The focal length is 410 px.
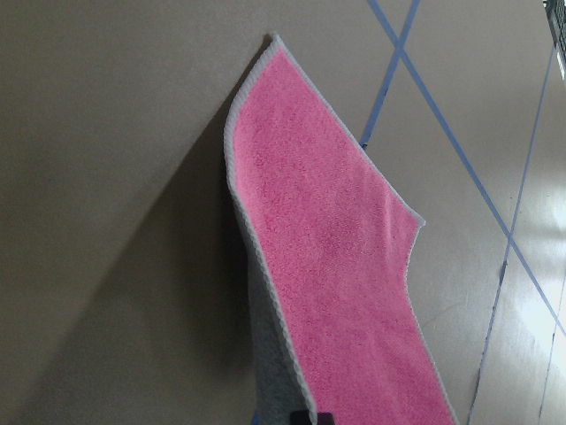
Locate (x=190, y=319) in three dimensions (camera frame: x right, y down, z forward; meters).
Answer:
(-0.052, 0.059, 0.229)

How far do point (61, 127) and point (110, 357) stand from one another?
0.111 metres

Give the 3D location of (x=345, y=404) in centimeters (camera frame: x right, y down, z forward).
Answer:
(4.6, 14.0, 30.3)

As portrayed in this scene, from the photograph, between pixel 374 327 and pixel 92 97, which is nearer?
pixel 92 97

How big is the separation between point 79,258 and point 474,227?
473mm

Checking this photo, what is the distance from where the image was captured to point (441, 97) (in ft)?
1.428

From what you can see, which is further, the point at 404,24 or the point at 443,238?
the point at 443,238

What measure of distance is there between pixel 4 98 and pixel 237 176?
0.118 meters

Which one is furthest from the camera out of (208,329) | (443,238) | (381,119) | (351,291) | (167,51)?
(443,238)

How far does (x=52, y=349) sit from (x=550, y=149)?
0.856 metres

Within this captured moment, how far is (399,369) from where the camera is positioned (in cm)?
36.1

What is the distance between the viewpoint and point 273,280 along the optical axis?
258 millimetres

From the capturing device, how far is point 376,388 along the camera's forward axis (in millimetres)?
333

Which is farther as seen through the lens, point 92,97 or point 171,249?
point 171,249

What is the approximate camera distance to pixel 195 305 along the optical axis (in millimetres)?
231

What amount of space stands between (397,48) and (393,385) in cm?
29.7

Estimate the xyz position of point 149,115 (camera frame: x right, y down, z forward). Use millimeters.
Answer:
(-67, -50, 208)

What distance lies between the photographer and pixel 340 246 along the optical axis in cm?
31.2

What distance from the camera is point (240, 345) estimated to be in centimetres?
25.6

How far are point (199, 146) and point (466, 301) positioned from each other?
0.424 metres

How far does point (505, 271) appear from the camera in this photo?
61.4cm

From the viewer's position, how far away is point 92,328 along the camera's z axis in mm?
194

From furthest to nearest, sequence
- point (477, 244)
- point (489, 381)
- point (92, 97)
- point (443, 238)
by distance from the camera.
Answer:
1. point (489, 381)
2. point (477, 244)
3. point (443, 238)
4. point (92, 97)
